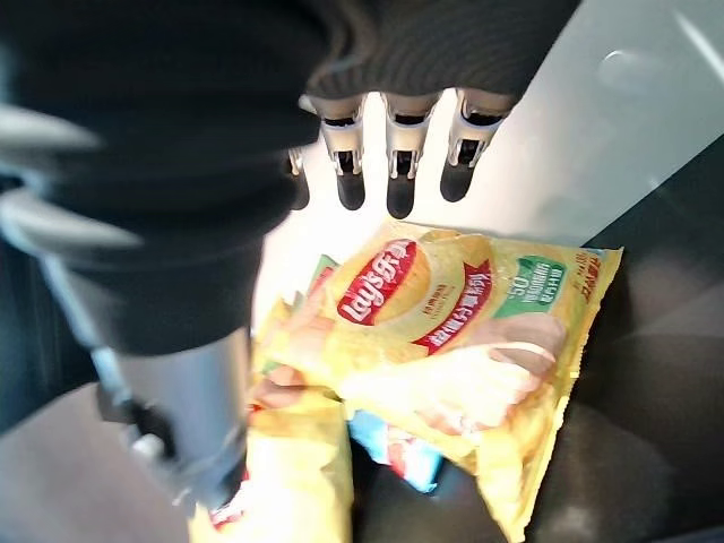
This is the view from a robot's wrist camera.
| larger camera distance the surface at (208, 244) or the surface at (548, 270) | The surface at (548, 270) |
| the surface at (447, 249) vs the surface at (276, 141) depth delta | 23 centimeters |
| measured depth of the surface at (158, 255) | 6 centimeters |
| direct distance the surface at (276, 141)–the surface at (158, 255) | 3 centimeters |
